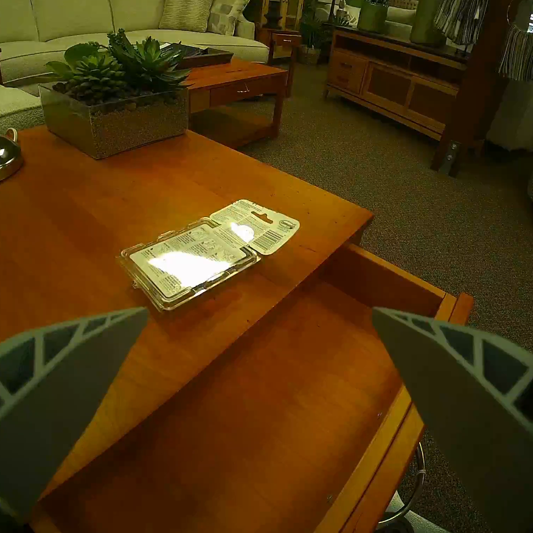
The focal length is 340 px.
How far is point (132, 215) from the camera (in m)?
0.42
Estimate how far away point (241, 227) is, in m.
0.38
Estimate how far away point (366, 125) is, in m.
2.81
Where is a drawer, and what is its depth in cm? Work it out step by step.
Pixel: (345, 67)
Edges: (340, 87), (352, 55)
Size in pixels = sqrt((352 - 340)^2 + (87 - 55)^2) = 34 px
Physical size: about 30.0 cm
Distance from the camera = focal length * physical size / size in pixels = 340 * 30.0 / 34 = 300.0 cm
